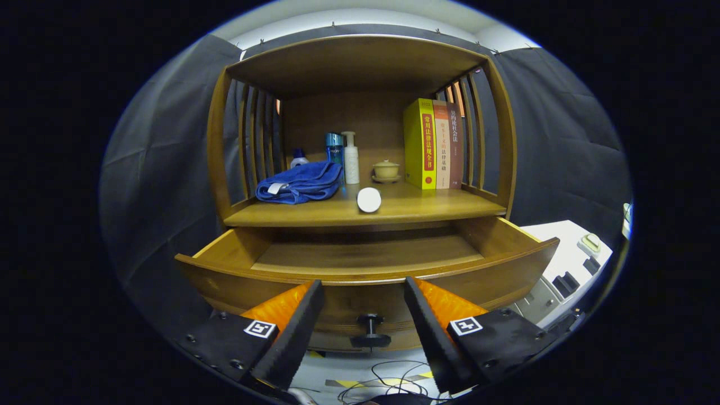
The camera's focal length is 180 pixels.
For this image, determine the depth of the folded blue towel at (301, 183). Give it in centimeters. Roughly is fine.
Roughly 39 centimeters from the viewpoint.
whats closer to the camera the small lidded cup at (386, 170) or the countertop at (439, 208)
The countertop is closer.
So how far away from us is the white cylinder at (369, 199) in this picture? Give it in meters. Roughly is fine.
Estimated at 0.30 meters.
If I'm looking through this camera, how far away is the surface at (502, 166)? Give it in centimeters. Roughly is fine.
29 centimeters from the camera.
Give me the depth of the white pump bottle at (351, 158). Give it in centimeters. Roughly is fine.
The depth is 58 centimeters.
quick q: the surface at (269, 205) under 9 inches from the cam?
No
